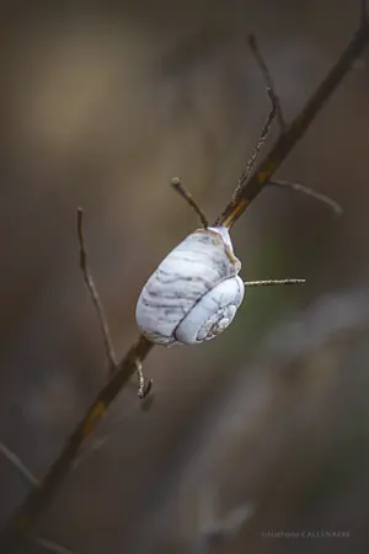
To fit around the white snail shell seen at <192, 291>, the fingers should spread 1.0 cm.
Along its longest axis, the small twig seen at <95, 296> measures 2.1 cm.
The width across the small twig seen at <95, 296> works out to 0.1 cm.
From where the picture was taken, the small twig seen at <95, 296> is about 13.4 cm away.
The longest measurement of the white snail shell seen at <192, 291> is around 1.5 cm.
